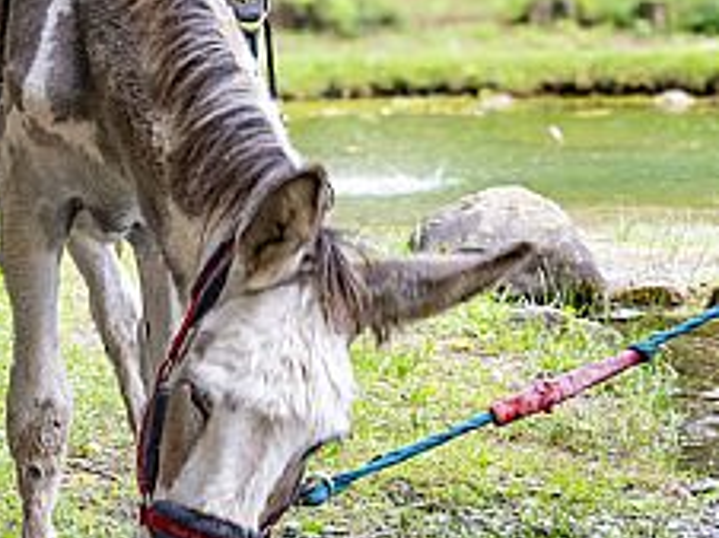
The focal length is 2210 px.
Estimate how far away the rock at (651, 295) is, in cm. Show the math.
Edge pixels: (610, 297), (684, 296)
True span ≈ 33.5 cm
Span in the image = √((684 − 610)² + (297 − 296)²) = 74 px
Depth = focal length × true span / span in the image = 2210 × 33.5 / 74 = 1000.5 cm
